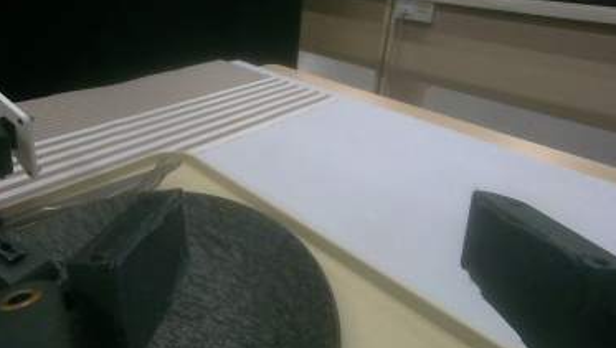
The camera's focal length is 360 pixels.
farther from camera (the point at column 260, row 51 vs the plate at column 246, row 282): The point at column 260, row 51.
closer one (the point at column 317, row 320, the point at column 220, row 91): The point at column 317, row 320.
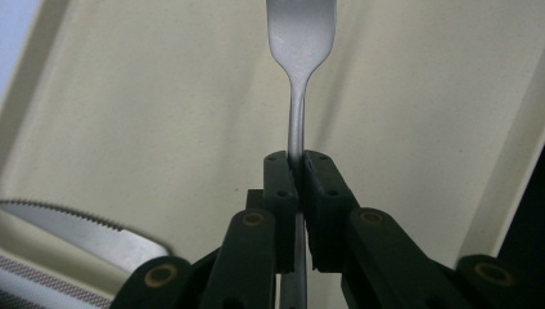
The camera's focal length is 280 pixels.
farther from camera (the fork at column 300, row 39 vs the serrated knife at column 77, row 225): The serrated knife.
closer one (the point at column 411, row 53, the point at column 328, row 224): The point at column 328, row 224.
